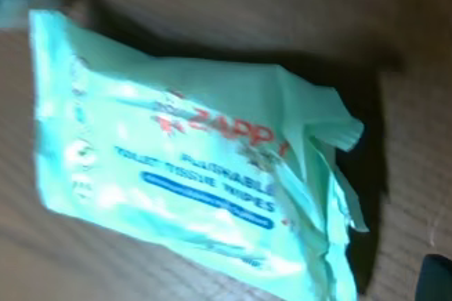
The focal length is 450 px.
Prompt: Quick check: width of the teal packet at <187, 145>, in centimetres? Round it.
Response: 7

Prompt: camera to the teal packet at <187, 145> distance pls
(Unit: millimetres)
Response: 140

